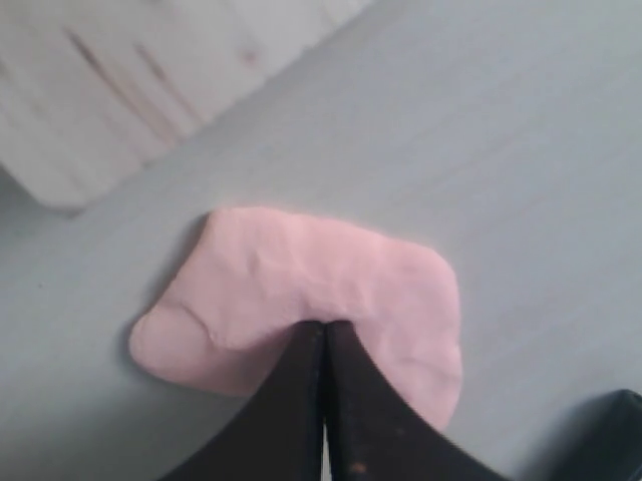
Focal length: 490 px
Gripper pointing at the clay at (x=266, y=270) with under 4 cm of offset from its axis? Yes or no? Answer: yes
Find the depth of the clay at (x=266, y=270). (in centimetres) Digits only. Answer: 11
